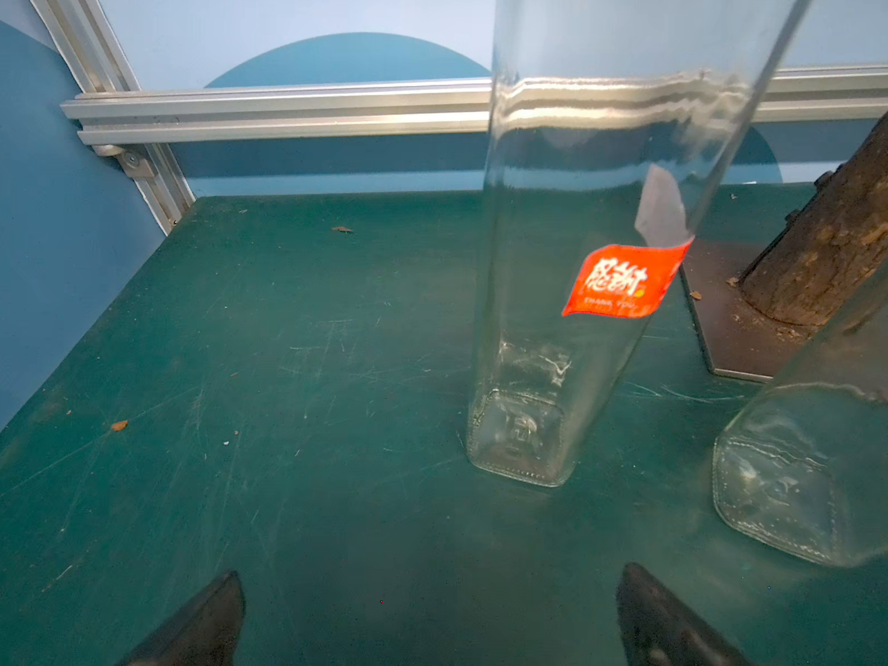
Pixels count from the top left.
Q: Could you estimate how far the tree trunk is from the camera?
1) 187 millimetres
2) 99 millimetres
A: 1)
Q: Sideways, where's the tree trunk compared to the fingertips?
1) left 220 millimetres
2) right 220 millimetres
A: 2)
